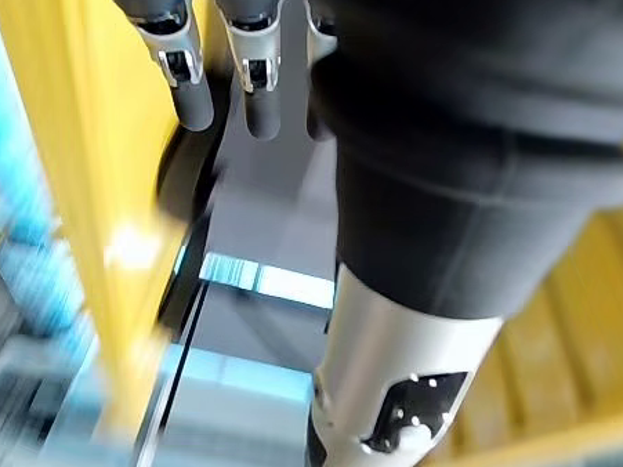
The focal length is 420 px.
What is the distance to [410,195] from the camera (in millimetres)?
66

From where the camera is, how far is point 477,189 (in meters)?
0.06

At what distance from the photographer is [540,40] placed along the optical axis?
4.8 cm

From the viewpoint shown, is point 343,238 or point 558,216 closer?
point 558,216

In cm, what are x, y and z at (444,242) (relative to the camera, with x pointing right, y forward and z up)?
(2.2, 6.8, -0.1)

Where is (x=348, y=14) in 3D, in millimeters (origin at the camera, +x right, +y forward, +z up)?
(6, 62, 32)

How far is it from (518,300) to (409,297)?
2.0cm

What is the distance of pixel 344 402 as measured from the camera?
0.11 metres

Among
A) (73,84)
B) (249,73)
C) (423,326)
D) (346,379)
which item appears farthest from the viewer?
(73,84)

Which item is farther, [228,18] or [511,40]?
[228,18]

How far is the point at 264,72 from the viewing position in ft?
0.51

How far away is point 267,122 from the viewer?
0.600ft

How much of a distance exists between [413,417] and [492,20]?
95 mm

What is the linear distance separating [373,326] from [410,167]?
0.04 meters

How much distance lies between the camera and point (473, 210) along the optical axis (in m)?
0.06

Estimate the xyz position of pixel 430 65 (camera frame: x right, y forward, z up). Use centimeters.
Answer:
(1.6, 5.5, 2.2)

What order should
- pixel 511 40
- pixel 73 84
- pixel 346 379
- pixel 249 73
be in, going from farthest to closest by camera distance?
pixel 73 84 → pixel 249 73 → pixel 346 379 → pixel 511 40

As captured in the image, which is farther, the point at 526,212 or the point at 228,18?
the point at 228,18

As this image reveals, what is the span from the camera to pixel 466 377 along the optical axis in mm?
96

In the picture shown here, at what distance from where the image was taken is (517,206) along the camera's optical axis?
61mm

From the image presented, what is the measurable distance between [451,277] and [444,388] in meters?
0.04

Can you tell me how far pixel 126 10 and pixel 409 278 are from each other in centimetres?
10.1
